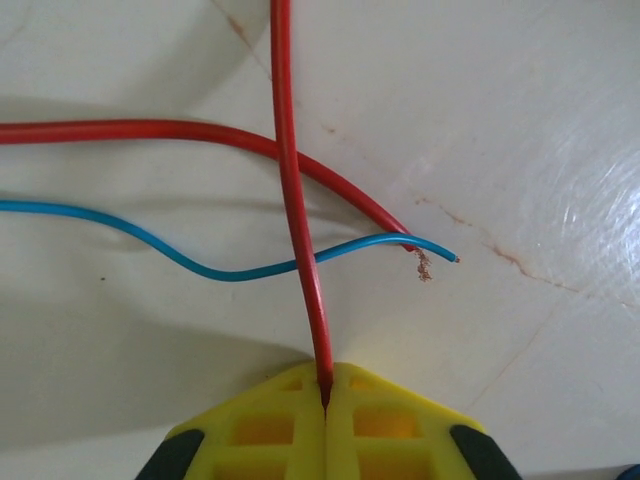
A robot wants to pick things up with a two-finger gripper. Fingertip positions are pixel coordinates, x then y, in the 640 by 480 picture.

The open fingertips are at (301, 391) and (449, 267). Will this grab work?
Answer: No

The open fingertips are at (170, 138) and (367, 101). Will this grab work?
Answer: No

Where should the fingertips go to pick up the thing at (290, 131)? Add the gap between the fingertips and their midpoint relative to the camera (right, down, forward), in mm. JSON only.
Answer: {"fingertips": [[224, 239], [363, 214]], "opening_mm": 27, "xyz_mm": [-5, -2, 75]}

